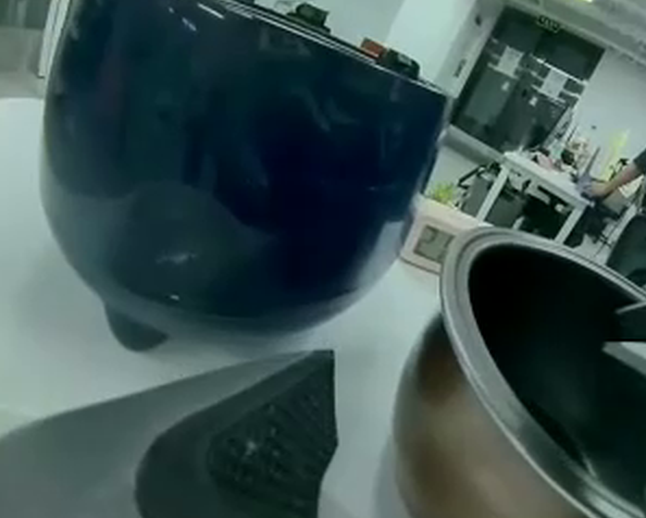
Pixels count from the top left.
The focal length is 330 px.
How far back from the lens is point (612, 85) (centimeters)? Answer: About 290.7 centimeters
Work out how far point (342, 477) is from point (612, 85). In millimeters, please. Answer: About 5354 millimeters
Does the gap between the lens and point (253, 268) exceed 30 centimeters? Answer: No
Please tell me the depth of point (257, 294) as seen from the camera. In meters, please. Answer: About 0.188 meters
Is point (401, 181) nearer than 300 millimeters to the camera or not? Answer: Yes
